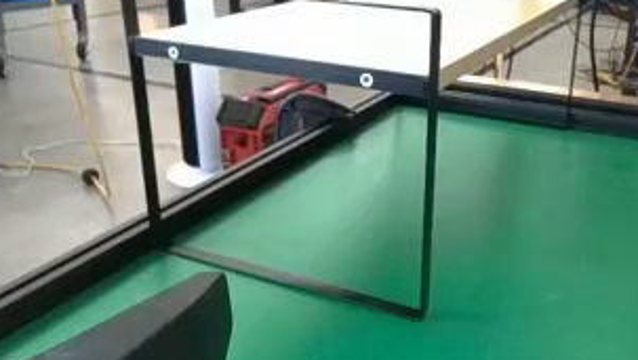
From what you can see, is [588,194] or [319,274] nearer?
[319,274]

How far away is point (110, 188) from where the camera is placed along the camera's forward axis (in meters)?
2.718

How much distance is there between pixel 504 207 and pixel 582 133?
0.705ft

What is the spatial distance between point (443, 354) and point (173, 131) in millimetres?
2935

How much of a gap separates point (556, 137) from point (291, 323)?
40.5 centimetres

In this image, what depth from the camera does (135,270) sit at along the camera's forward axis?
1.512 feet

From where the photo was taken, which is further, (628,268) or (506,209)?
(506,209)

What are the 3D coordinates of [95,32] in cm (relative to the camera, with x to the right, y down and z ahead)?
(-134.5, -90.1, 439.1)

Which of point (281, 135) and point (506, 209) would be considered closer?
point (506, 209)

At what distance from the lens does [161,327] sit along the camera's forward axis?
8.6 centimetres

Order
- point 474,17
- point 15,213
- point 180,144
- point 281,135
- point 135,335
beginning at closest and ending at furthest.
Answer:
point 135,335 < point 474,17 < point 281,135 < point 15,213 < point 180,144

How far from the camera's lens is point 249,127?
240.6 centimetres

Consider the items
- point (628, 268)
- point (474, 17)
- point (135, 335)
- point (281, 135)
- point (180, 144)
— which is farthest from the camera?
point (180, 144)

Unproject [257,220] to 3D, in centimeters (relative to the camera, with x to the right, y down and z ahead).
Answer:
(-4.4, 3.1, 52.9)

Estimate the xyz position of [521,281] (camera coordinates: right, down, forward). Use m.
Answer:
(0.132, 0.066, 0.431)

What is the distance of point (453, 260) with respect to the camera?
1.514 ft

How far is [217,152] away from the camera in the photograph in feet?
9.074

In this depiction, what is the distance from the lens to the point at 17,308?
0.406 metres

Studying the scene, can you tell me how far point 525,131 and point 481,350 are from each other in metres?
0.385

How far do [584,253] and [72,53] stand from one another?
13.799ft

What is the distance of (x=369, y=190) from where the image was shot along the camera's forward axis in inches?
22.57

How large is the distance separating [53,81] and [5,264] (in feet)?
6.752

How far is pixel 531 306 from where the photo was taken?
40.4 centimetres
